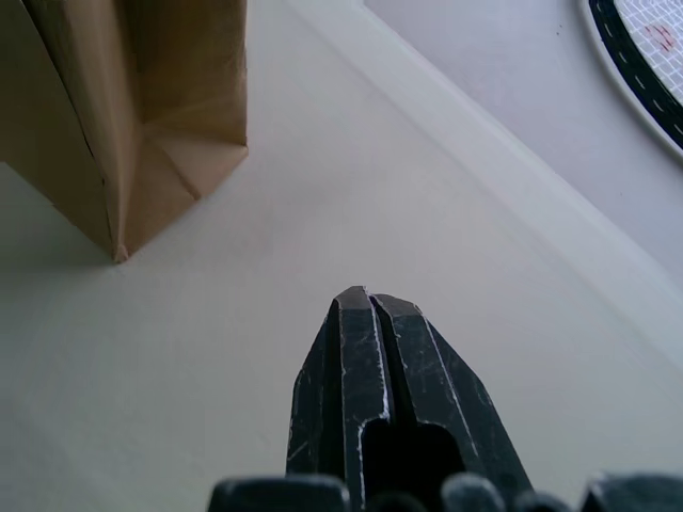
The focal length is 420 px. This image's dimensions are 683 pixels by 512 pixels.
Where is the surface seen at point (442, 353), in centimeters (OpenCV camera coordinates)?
(1.8, 1.6, 7.0)

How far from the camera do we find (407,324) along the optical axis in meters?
0.074

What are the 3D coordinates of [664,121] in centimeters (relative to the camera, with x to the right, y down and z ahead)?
(27.4, -11.2, 34.7)

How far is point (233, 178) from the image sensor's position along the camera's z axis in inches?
8.66

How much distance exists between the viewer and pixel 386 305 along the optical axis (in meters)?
0.081

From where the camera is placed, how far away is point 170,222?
0.204 metres

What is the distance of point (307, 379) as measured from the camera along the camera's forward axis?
0.066 metres

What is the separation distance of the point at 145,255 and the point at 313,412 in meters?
0.162

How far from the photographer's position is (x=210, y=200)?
0.213 m

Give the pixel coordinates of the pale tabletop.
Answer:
[321,192]

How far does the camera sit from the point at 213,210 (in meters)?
0.211

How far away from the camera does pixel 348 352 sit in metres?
0.067

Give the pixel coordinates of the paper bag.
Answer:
(128, 106)
